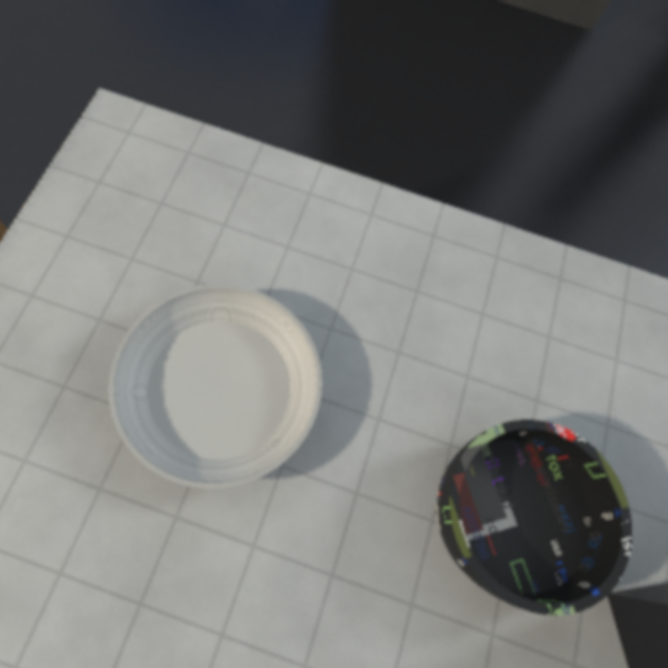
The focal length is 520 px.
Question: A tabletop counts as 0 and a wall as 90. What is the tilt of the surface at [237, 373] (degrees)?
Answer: 0

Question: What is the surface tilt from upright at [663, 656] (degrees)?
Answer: 0

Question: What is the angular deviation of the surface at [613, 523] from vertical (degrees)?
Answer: 4

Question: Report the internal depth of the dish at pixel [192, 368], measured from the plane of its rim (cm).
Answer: 1.3

